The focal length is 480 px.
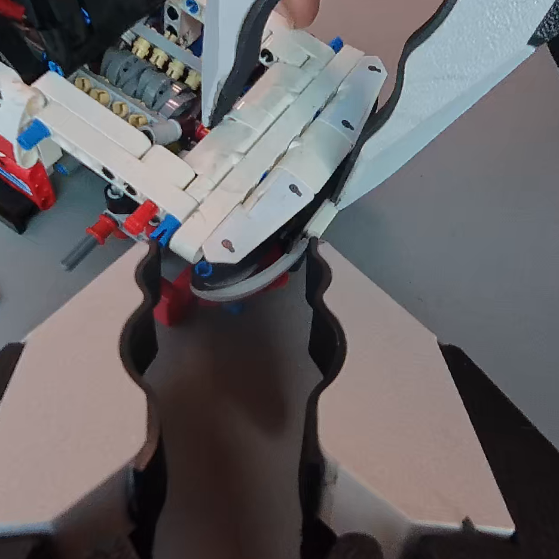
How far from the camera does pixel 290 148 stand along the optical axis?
0.150 m

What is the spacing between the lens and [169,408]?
15.1 cm

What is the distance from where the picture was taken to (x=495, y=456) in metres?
0.075

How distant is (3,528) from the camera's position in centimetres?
5.8

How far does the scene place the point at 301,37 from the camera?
0.170 meters

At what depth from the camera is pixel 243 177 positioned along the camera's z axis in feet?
0.462

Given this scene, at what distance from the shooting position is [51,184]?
0.578ft

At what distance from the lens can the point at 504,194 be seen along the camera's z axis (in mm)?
217
